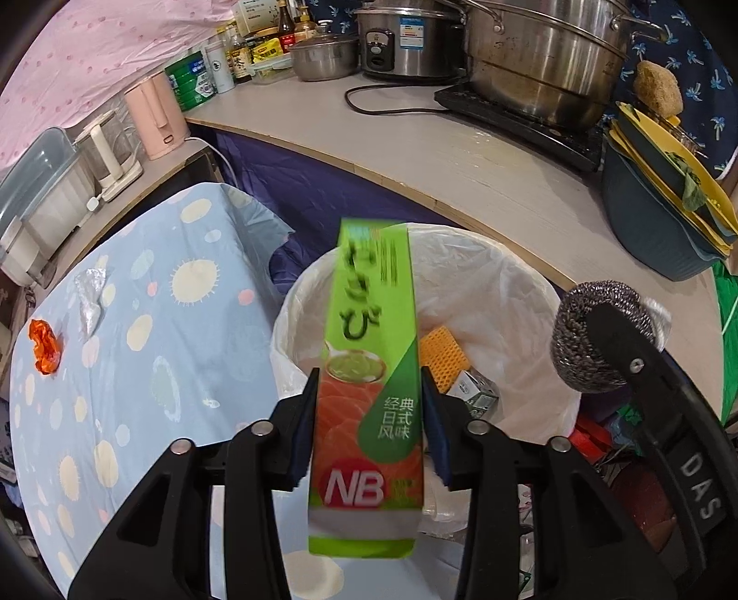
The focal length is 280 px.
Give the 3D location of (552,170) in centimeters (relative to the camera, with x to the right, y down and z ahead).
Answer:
(26.0, -18.4, 31.3)

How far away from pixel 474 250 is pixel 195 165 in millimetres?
661

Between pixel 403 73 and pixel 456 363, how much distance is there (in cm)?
58.0

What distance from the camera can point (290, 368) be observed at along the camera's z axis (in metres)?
0.19

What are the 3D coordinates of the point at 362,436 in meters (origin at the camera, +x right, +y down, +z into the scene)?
(-0.003, 0.046, 0.089)

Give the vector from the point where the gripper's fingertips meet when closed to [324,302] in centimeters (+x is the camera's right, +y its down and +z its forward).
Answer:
(-4.1, -3.3, 12.7)

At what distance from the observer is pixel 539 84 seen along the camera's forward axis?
251 millimetres

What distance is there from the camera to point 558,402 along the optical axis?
17.2 cm

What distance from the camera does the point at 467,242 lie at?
0.27 m

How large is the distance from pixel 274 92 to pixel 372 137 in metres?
0.41

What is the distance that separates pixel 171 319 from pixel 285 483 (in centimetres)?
27.0

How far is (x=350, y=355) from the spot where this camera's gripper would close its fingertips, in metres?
0.03

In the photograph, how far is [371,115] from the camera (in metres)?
0.40

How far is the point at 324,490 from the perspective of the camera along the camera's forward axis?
0.252 feet

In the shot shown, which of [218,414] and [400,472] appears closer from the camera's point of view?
[400,472]

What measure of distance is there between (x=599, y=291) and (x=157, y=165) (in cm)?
85.0

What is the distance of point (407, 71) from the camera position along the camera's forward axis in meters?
0.46

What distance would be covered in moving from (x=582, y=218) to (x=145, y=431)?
0.53 m

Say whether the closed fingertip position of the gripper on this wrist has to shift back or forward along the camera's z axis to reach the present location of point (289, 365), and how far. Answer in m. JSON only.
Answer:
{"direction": "forward", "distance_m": 0.059}

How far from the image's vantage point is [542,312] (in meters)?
0.23

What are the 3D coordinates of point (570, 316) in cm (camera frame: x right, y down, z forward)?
(9.6, 0.8, 11.1)

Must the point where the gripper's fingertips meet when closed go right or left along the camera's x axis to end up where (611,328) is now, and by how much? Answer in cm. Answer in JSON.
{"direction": "right", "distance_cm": 10.2}

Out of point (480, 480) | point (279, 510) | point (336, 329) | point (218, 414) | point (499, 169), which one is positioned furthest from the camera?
point (499, 169)

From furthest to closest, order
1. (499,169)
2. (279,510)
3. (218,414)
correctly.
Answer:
1. (499,169)
2. (218,414)
3. (279,510)

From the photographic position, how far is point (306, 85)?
1.764 feet

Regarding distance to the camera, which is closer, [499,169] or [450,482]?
[450,482]

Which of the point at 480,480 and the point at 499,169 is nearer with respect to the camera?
the point at 480,480
